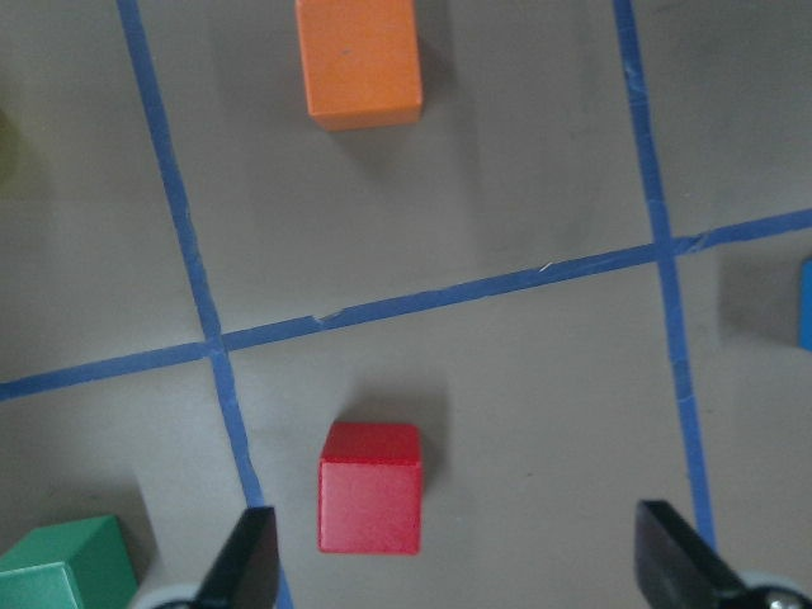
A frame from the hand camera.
how far in front of the tool tip is the red block, along the approach
Measure in centimetres.
11 centimetres
To grab the red block, do I steer left or right?
Left
